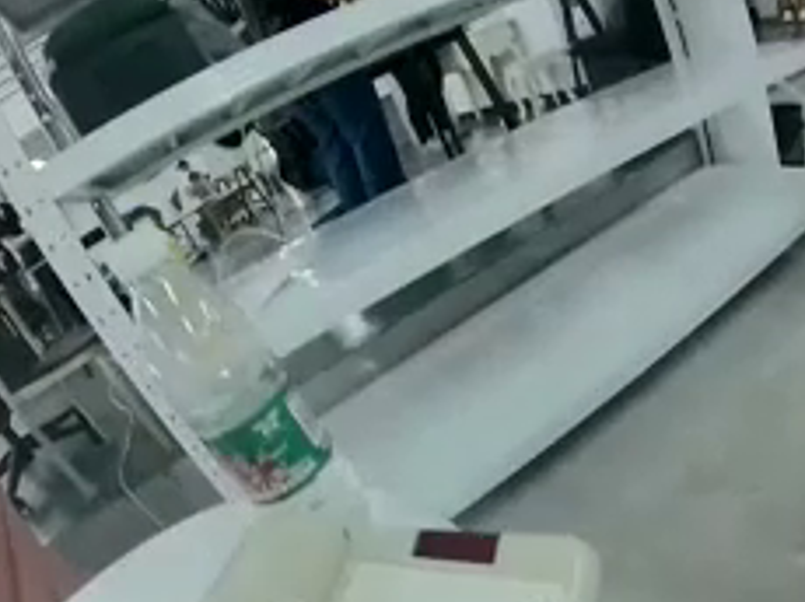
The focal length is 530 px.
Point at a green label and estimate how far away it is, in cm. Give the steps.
Location: (278, 449)
Edges: (239, 477), (311, 420)
Apparent span = sqrt((311 - 239)^2 + (477 - 420)^2) = 92 px
Real span ≈ 5.2 cm
Depth = focal length * real span / apparent span = 530 * 5.2 / 92 = 30.0 cm
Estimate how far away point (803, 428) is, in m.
0.97
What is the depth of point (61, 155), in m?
0.61
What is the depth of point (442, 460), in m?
1.13
